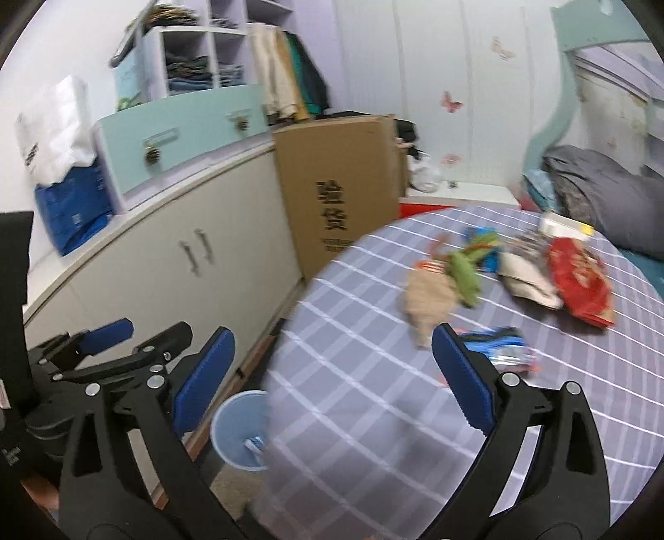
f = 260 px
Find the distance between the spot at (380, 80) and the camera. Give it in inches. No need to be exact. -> Approximately 48 inches.
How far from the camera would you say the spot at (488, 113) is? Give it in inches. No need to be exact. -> The depth is 44 inches.
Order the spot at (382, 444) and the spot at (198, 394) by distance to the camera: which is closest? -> The spot at (198, 394) is the nearer one.
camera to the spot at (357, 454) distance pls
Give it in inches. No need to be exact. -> I'd say 5 inches.
